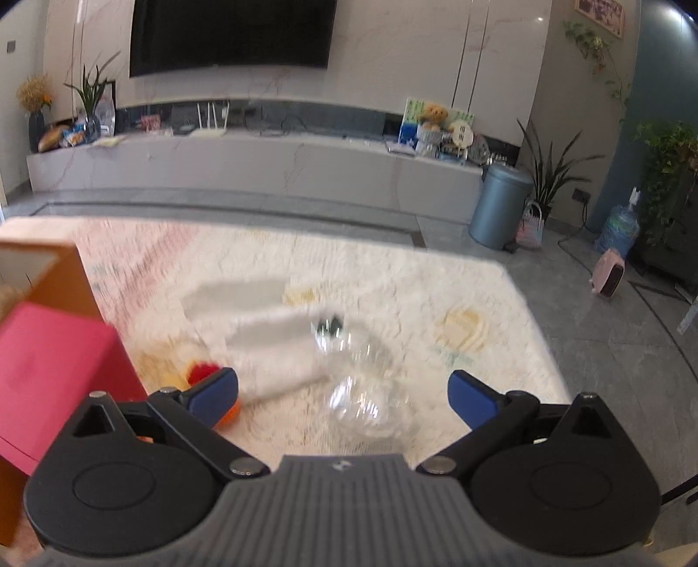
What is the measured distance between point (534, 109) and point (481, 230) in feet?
3.004

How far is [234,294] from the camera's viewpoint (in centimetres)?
32.0

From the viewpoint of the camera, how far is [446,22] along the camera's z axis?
4.082ft

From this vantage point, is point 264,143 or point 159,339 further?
point 264,143

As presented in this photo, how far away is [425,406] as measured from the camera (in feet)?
0.989

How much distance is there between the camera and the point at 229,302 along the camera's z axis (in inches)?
12.51

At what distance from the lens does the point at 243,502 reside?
5.0 cm

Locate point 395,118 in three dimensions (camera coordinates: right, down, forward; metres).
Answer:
(0.281, -0.993, 1.644)

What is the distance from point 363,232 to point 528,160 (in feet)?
4.050

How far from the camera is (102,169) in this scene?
5.070 ft

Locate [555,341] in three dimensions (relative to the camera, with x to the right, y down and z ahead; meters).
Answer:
(0.804, 0.179, 1.057)

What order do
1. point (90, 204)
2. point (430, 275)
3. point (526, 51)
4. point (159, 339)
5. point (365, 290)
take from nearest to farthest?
point (159, 339) → point (365, 290) → point (430, 275) → point (526, 51) → point (90, 204)

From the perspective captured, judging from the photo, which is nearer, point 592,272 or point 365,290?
point 365,290

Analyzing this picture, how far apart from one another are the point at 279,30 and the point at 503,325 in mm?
1717

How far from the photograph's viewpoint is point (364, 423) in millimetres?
225

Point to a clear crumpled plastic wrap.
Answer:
(366,392)

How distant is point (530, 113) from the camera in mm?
1524

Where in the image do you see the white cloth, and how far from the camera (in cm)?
(270, 345), 29.5 cm

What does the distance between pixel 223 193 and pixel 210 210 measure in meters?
0.211
